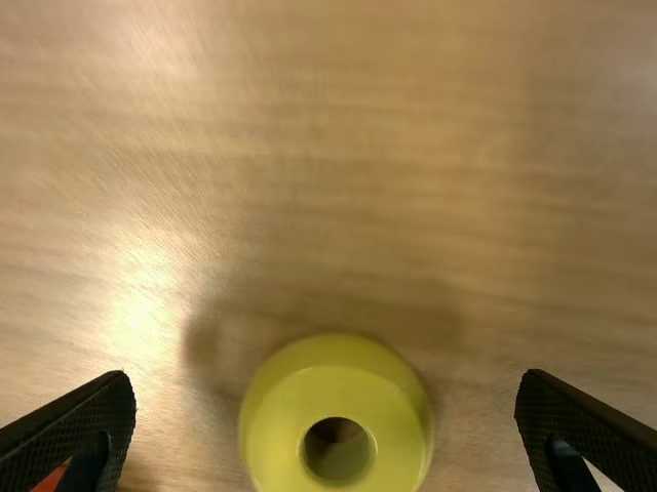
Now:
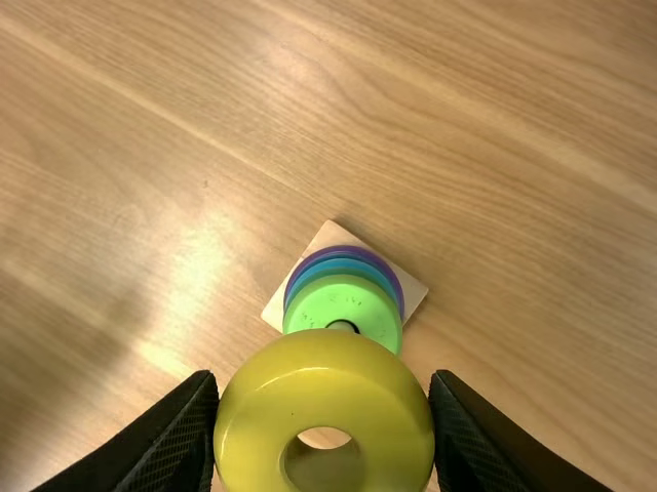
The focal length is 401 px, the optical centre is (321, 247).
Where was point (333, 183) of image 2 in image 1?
out of view
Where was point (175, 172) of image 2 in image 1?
out of view
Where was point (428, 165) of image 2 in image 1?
out of view
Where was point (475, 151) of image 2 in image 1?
out of view
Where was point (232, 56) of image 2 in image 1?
out of view
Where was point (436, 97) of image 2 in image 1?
out of view
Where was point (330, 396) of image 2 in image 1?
moved
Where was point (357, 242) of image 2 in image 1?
out of view
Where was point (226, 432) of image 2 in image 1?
moved
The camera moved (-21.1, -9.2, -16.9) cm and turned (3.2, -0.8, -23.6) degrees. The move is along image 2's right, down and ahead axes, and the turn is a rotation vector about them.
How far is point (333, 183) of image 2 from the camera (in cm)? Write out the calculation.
In image 1: out of view, so can't triangulate
Estimated depth ≈ 29.1 cm
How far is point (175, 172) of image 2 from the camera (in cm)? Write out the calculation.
In image 1: out of view, so can't triangulate
Estimated depth ≈ 30.0 cm
